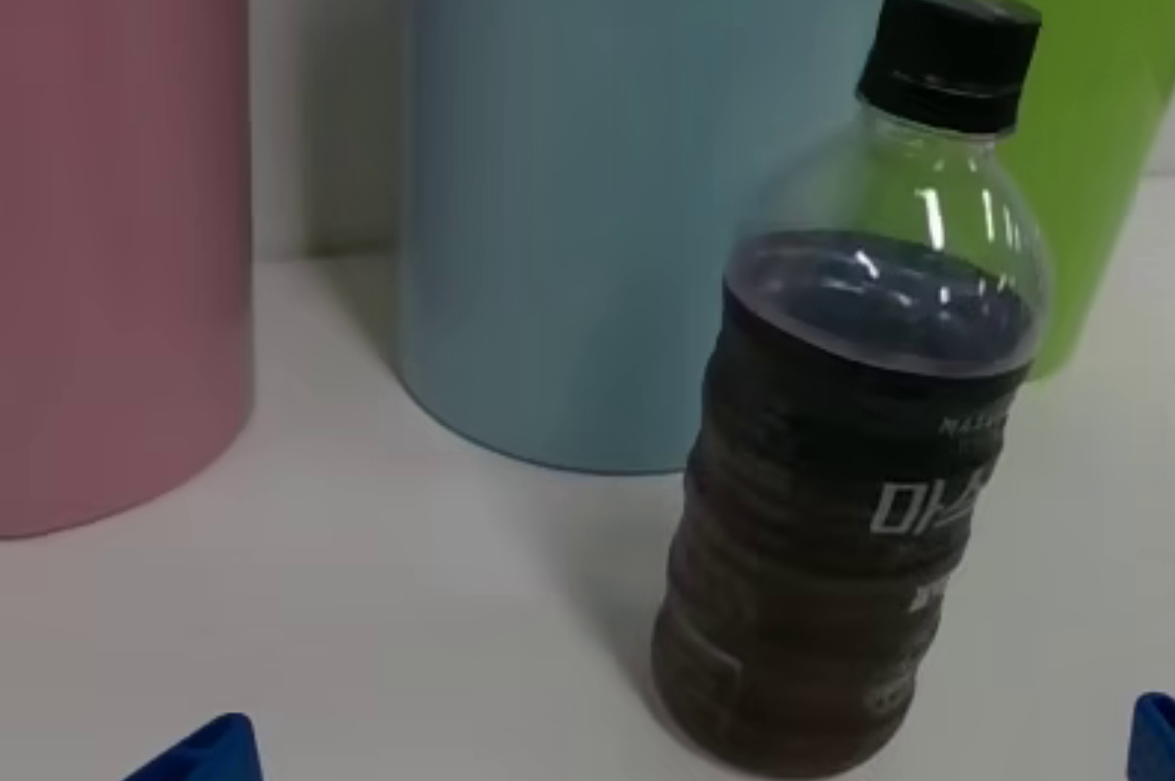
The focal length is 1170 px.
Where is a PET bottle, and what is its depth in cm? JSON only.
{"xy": [856, 433], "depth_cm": 22.8}
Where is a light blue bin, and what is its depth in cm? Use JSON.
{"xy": [652, 51], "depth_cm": 31.1}
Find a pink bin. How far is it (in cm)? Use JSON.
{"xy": [105, 51], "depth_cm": 26.8}
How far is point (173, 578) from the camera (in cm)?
31.4
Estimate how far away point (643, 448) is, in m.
0.381
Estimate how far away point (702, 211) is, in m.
0.339
